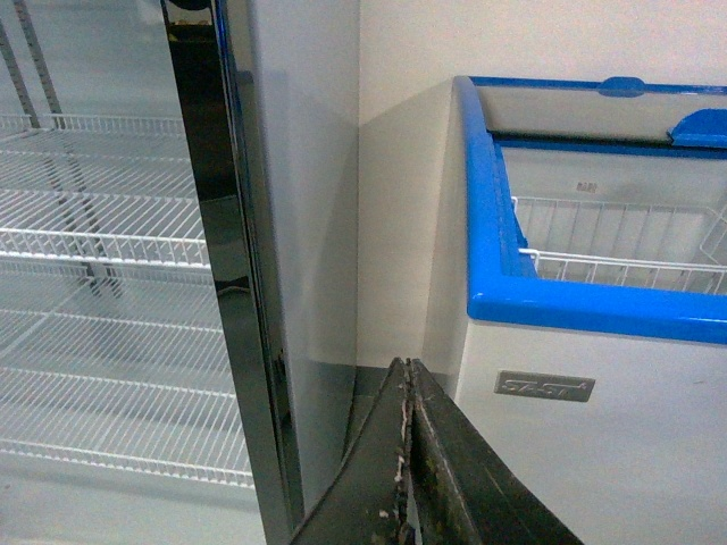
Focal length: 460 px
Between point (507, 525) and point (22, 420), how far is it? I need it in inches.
39.4

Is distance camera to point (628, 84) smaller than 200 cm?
yes

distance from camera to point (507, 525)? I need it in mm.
58

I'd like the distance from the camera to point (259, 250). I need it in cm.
34.0

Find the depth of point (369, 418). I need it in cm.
7.8

